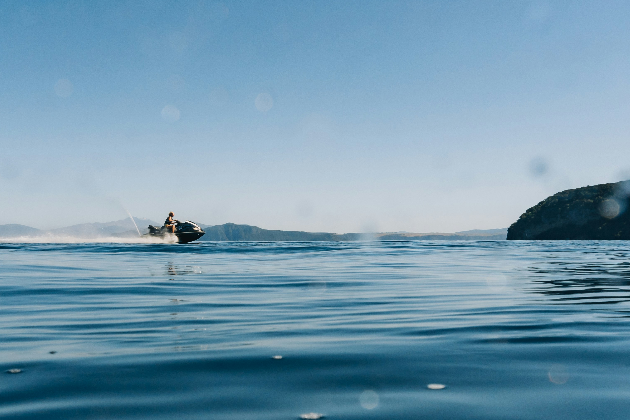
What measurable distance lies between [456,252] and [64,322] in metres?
35.5

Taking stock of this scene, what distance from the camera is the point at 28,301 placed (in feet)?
33.2

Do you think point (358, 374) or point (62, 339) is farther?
point (62, 339)

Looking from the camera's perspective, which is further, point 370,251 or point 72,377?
point 370,251

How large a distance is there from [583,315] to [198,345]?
657 centimetres

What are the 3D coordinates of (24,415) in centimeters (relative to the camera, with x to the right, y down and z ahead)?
(-227, 161, 380)

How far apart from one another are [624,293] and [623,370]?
8.75m

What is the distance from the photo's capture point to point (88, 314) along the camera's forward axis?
28.9 ft

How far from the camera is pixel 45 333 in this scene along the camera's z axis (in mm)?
6980

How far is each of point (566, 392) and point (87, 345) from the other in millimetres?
5178

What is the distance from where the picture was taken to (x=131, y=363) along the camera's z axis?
5.49m

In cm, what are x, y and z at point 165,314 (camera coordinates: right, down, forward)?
(-269, 187, 902)

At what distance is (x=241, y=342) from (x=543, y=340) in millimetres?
3893

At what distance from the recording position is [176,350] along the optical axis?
6.18 meters

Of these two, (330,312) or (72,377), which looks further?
(330,312)

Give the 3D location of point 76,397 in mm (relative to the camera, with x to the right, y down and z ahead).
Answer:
(-2062, 1625, 4267)

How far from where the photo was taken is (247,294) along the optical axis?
12422mm

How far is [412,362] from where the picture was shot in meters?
5.95

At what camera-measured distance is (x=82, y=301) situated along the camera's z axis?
10.4 m

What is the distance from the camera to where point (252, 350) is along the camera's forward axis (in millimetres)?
6328

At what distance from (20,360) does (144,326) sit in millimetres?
2465

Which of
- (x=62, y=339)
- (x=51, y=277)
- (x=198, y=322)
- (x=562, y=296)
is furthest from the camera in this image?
(x=51, y=277)

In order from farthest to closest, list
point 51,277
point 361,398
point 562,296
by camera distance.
1. point 51,277
2. point 562,296
3. point 361,398
